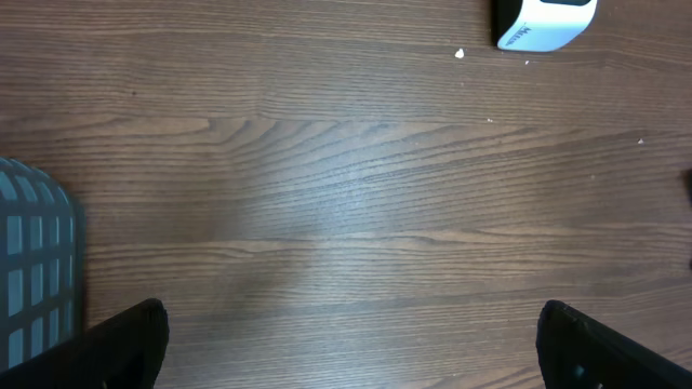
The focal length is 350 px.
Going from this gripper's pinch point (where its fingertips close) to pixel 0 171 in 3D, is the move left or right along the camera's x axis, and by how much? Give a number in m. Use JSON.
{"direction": "left", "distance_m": 0.215}

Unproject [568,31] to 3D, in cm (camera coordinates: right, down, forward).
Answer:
(24.3, -18.1, 38.4)

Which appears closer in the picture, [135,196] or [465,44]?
[135,196]

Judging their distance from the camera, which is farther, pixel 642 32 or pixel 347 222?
pixel 642 32

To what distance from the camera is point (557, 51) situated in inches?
17.02

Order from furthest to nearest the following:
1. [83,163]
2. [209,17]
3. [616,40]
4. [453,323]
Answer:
[616,40], [453,323], [209,17], [83,163]

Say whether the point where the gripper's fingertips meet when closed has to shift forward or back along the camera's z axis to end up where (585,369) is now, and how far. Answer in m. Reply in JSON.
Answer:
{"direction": "back", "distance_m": 0.023}

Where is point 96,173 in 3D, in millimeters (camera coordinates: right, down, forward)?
(-236, -21, 327)

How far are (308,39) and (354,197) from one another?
175 mm

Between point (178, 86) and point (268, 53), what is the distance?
96 millimetres

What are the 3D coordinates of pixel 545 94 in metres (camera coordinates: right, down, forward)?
(0.242, -0.124, 0.426)

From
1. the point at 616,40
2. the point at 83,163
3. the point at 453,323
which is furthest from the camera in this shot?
the point at 616,40

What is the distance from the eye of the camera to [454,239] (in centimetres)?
39.5

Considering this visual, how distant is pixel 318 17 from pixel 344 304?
0.31 metres

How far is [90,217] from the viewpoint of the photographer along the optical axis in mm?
325

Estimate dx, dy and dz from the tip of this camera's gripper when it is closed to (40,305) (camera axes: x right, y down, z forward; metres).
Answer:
(-0.208, 0.041, 0.141)

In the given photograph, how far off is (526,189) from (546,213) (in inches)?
1.56

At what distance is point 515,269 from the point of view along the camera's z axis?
1.340 ft

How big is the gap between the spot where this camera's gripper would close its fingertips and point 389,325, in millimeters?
304

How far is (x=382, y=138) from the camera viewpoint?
0.38 meters

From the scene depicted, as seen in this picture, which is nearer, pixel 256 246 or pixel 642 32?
pixel 256 246

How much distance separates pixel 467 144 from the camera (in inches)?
15.87

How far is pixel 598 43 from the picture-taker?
17.52 inches

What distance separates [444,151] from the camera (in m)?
0.40

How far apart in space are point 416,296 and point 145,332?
0.33 metres

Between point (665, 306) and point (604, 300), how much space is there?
0.09m

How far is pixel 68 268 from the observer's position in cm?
27.7
